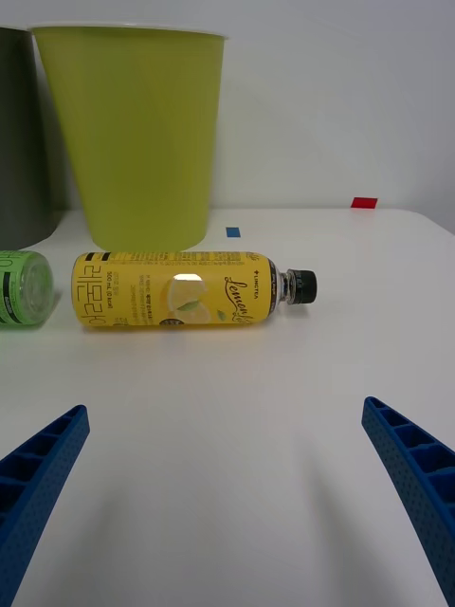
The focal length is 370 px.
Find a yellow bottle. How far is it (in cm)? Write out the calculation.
Location: (193, 287)
Opposite edges: (72, 290), (316, 287)
Size in the image = sqrt((316 - 72)^2 + (290 - 287)^2) = 244 px
Physical size ≈ 20.3 cm
Depth = focal length * physical size / size in the image = 370 * 20.3 / 244 = 30.8 cm
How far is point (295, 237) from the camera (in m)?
0.52
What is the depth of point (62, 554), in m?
0.18
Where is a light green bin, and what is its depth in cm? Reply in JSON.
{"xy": [137, 129], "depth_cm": 36.9}
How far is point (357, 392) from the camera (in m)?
0.28
